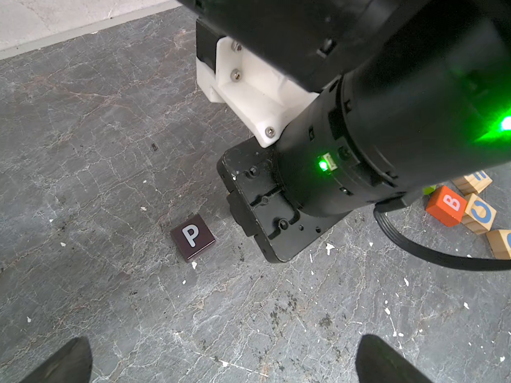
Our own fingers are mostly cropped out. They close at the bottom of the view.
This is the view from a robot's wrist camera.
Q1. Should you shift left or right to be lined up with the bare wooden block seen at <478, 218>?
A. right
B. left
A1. A

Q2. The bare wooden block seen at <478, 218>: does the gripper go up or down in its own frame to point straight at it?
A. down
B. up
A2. A

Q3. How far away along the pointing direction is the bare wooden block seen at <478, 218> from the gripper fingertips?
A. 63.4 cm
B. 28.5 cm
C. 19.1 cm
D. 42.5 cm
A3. C

